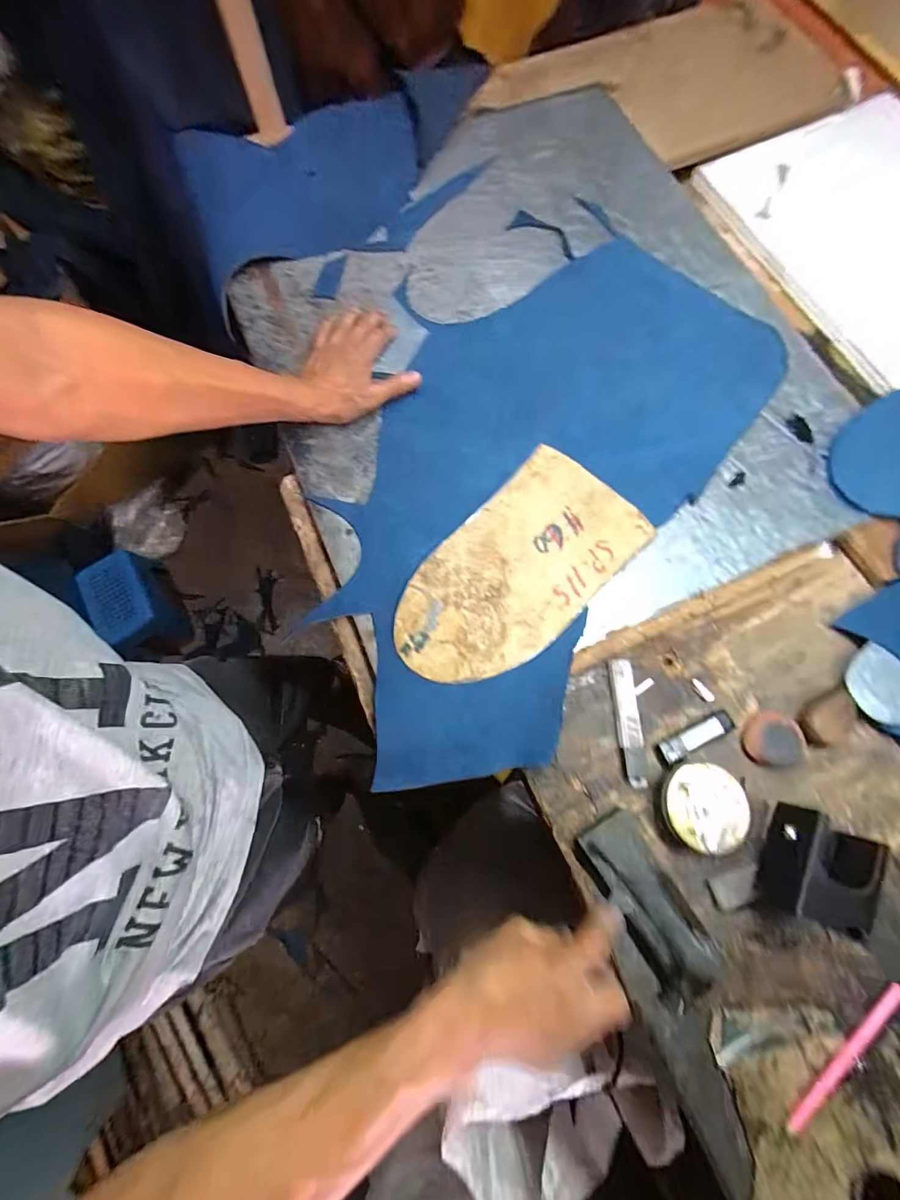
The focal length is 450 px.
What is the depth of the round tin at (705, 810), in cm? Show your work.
Opposite edges: (705, 762), (705, 856)
Physical size parallel to the image plane ≈ 8.6 cm
Size in the image = 856 − 762 = 94 px
Distance from the camera = focal length × physical size ÷ size in the image = 450 × 8.6 ÷ 94 = 41.2 cm
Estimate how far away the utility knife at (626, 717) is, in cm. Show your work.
Opposite edges: (619, 659), (638, 790)
Physical size parallel to the image plane ≈ 12.9 cm
Size in the image = √((638 − 619)² + (790 − 659)²) = 132 px
Distance from the camera = focal length × physical size ÷ size in the image = 450 × 12.9 ÷ 132 = 44.0 cm
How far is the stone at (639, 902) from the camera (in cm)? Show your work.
Opposite edges: (595, 820), (705, 991)
Physical size parallel to the image plane ≈ 17.9 cm
Size in the image = √((705 − 595)² + (991 − 820)²) = 203 px
Distance from the camera = focal length × physical size ÷ size in the image = 450 × 17.9 ÷ 203 = 39.7 cm
